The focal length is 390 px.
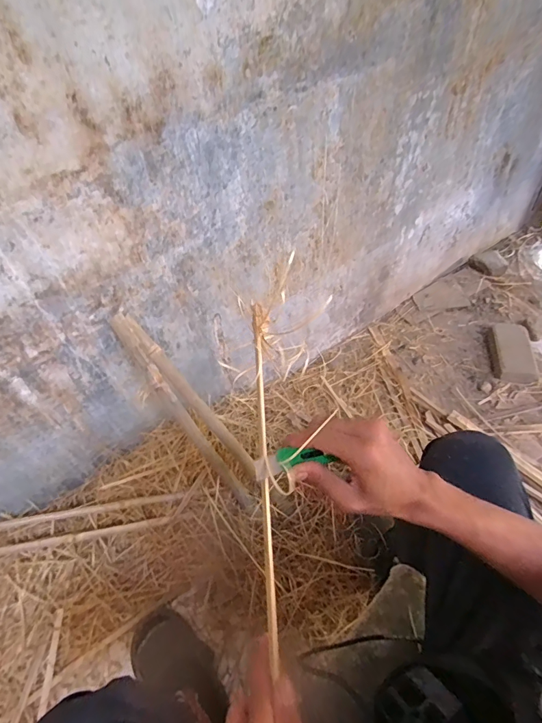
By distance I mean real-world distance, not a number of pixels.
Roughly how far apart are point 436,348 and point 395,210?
46.4 cm

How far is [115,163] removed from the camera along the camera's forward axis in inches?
24.35

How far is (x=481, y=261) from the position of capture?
1.52 metres

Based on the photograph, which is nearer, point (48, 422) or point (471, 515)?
point (471, 515)

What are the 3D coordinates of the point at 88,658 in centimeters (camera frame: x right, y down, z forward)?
(-38.5, 62.8, 82.4)

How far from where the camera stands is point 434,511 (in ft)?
1.23

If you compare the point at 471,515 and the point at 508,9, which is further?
the point at 508,9

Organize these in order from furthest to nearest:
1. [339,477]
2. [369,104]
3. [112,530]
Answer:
[112,530], [369,104], [339,477]

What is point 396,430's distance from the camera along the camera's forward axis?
3.492 feet

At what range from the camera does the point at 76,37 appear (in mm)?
508

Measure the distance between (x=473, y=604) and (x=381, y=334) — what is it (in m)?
0.94

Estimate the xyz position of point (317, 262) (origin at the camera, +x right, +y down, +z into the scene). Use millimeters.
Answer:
(126, -265, 1046)

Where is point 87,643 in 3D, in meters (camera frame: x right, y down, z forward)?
(-0.394, 0.605, 0.838)

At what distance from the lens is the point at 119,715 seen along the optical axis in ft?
1.28

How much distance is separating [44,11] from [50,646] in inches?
43.51

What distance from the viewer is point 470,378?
1183mm

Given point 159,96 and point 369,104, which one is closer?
point 159,96

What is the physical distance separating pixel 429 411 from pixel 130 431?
0.81 m

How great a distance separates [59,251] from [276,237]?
461 mm

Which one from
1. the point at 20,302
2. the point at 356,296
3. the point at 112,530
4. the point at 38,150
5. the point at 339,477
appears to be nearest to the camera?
the point at 339,477

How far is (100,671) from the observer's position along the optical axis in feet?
2.68

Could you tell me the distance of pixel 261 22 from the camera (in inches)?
24.47

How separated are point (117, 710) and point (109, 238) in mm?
650
